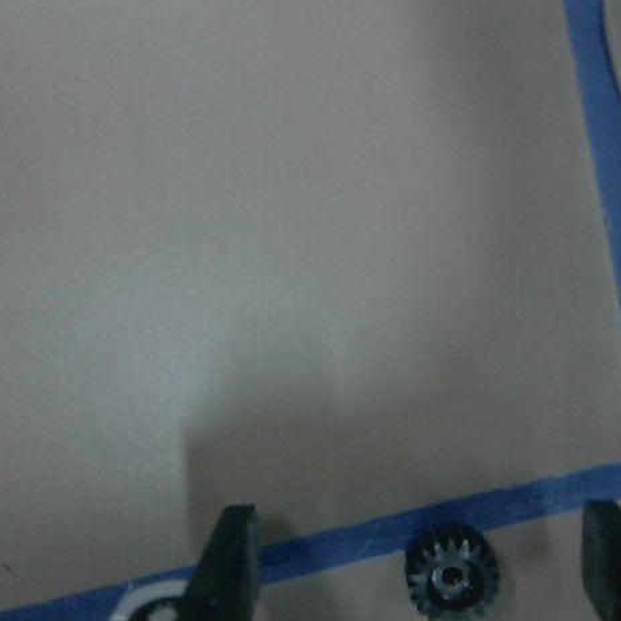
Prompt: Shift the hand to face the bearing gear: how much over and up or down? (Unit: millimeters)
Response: Right by 7 mm, down by 6 mm.

